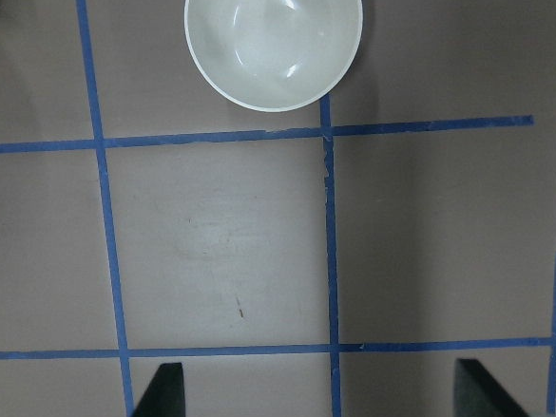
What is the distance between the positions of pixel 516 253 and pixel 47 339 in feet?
1.73

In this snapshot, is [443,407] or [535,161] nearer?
[535,161]

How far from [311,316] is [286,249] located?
8.1cm

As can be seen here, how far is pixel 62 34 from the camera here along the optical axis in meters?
0.45

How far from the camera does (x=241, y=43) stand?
437 millimetres

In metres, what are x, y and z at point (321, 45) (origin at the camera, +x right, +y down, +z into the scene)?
(0.042, -0.158, 0.428)

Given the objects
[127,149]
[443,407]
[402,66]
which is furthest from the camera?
[443,407]

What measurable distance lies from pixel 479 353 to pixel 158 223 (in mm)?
380

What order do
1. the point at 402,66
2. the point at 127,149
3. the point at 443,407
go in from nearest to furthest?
the point at 402,66
the point at 127,149
the point at 443,407

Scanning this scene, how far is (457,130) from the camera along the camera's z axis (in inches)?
17.46

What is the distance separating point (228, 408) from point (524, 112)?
45.3 centimetres

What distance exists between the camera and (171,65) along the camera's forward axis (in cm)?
45.0

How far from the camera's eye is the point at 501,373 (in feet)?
1.59

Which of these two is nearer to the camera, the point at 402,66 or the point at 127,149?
the point at 402,66

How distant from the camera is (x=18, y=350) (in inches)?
20.17

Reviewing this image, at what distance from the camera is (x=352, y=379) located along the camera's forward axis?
0.50 metres

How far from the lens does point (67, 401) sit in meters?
0.52

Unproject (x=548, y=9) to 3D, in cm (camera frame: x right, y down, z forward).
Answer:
(26.0, -19.2, 42.0)

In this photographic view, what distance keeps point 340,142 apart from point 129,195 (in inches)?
9.07

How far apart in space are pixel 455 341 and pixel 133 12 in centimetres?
48.4

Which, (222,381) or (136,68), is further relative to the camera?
(222,381)

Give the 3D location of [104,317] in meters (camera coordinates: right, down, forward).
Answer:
(-0.197, 0.124, 0.500)

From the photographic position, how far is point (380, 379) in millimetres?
495
